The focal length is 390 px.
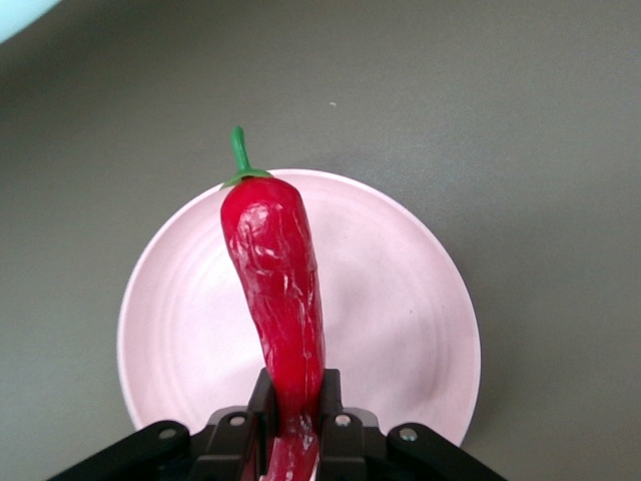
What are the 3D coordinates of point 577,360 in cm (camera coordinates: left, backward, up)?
(-14.1, -21.3, -6.4)

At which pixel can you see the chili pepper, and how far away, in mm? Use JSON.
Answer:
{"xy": [275, 291], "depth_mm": 127}

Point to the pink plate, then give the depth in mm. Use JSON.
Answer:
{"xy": [421, 341], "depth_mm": 215}

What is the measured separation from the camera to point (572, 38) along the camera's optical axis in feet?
0.695

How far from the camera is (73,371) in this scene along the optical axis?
0.252 metres

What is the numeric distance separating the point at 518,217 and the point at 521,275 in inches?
1.26

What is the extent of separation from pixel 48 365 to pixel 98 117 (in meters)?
0.166

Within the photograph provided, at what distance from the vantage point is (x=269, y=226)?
0.402 ft

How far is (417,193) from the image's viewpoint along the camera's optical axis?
0.223 m

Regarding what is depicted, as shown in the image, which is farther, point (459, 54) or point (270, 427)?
point (459, 54)

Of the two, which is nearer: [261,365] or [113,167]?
[261,365]

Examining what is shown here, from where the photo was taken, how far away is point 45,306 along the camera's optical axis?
254 mm

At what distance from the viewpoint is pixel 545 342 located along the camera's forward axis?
0.215m

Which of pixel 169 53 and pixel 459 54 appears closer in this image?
pixel 459 54

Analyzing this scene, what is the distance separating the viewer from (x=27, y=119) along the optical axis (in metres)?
0.254

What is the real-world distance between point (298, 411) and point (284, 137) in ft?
0.512

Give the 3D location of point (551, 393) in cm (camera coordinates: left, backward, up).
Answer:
(-12.7, -21.5, -8.3)

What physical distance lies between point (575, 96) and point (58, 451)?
0.384 m

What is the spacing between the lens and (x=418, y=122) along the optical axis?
0.223m
